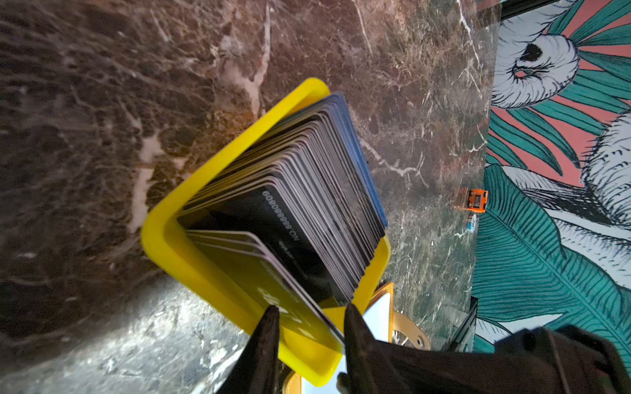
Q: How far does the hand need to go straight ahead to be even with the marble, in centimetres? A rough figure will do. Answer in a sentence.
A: Moving straight along its axis, the tool tip reaches the level of the marble after 4 cm.
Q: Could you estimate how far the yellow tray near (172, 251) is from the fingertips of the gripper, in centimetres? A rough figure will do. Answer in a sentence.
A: The gap from the gripper tips to the yellow tray is around 6 cm.
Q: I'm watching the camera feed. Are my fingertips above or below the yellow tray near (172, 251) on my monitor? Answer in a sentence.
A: In the photo, the fingertips are below the yellow tray near (172, 251).
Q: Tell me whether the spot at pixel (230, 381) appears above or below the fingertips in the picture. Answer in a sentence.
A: The spot at pixel (230, 381) appears below the fingertips in the picture.
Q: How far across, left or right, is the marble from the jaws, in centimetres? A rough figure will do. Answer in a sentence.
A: In the left-right direction, the marble is displaced from the claw by 7 cm to the left.
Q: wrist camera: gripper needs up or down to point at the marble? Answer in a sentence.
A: In the gripper's camera frame, the direction toward the marble is up.
